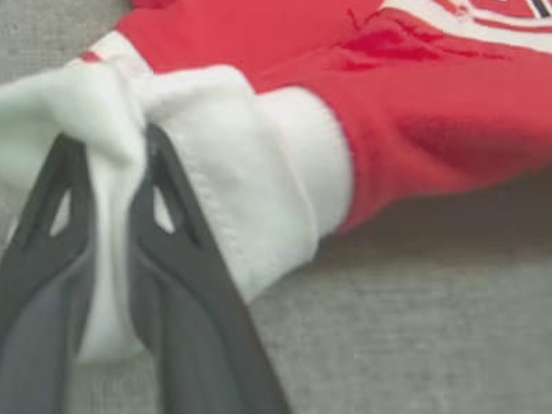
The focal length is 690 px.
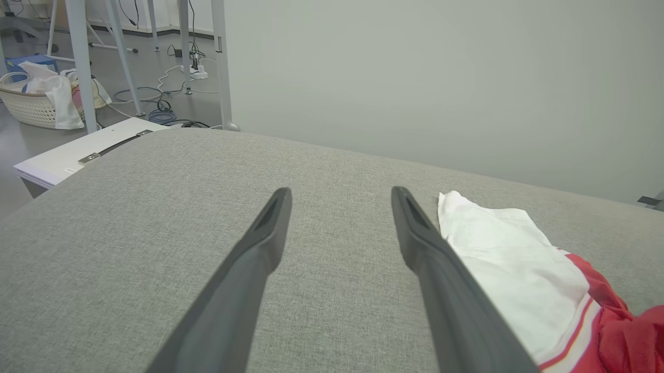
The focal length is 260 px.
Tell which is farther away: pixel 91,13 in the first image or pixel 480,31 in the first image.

Pixel 480,31 in the first image sits farther back.

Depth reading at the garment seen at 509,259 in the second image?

Roughly 22.4 cm from the viewpoint.

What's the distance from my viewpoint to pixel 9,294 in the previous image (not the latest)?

7.1 cm or so.

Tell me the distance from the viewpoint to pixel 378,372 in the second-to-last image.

That's 15.5 cm.

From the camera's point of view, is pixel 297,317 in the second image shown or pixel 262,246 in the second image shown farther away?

My answer is pixel 297,317 in the second image shown.

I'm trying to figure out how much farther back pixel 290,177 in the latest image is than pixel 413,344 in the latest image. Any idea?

14.2 cm farther.

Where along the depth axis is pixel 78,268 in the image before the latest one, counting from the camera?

Maybe 7.7 cm.

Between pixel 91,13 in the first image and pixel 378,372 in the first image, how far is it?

About 10.9 cm, straight-line.

